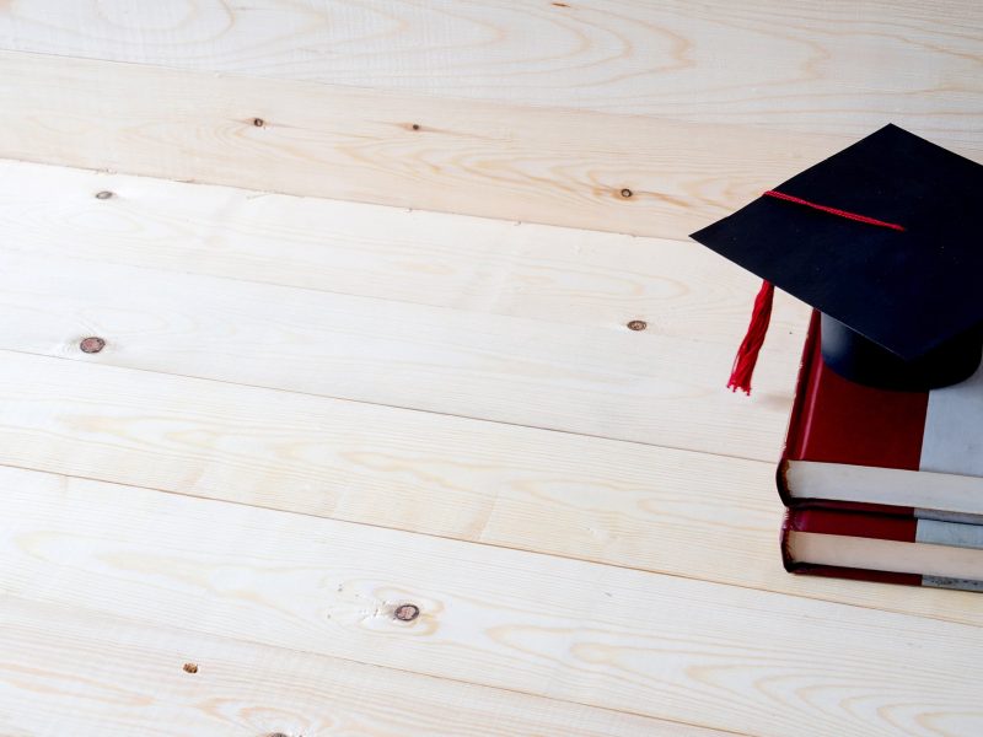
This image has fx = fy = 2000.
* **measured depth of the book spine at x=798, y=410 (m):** 1.29
